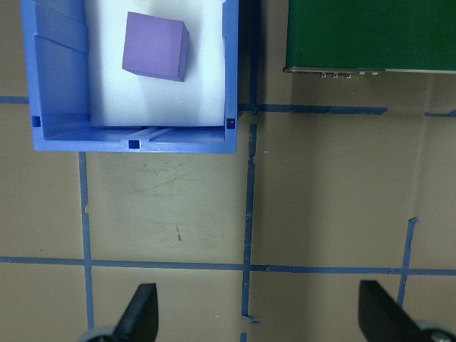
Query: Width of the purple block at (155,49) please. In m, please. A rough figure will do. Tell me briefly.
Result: In reality, the purple block at (155,49) is 0.07 m wide.
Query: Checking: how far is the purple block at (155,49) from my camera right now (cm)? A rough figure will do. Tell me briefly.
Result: In this image, the depth of the purple block at (155,49) is roughly 35 cm.
